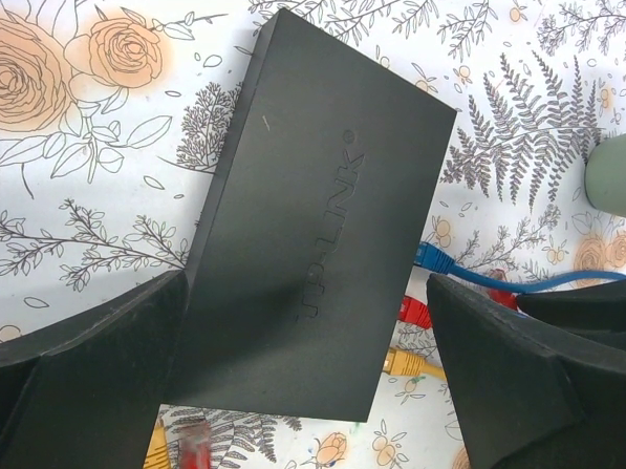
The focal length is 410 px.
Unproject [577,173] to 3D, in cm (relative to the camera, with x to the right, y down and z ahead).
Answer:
(18.8, -4.3, 29.1)

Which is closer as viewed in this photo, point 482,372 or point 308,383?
point 482,372

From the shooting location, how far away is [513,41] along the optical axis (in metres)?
0.250

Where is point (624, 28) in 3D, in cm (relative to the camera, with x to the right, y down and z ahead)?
(22.8, -15.1, 30.0)

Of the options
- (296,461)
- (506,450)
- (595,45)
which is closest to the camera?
(506,450)

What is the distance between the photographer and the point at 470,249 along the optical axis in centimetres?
25.0

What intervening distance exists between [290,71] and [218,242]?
2.83 inches

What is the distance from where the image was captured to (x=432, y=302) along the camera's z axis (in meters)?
0.145

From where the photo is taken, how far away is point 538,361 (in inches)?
3.10

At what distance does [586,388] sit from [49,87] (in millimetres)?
180

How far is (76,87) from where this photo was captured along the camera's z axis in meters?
0.151

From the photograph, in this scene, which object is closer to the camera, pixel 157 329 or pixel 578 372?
pixel 578 372

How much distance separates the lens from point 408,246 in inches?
7.69

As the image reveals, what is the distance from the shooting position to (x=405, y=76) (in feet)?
0.710

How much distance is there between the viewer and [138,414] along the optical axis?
11.1cm

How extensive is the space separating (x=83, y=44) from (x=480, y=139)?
209 millimetres

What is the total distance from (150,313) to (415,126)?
0.455 feet

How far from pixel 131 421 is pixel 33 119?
0.112 meters

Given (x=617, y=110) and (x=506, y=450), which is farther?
(x=617, y=110)

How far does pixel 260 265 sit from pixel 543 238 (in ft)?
0.702

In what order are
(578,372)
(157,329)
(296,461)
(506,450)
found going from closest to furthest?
(578,372) → (506,450) → (157,329) → (296,461)

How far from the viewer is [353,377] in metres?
0.189

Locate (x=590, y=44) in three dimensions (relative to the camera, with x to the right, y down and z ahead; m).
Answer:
(0.193, -0.132, 0.284)
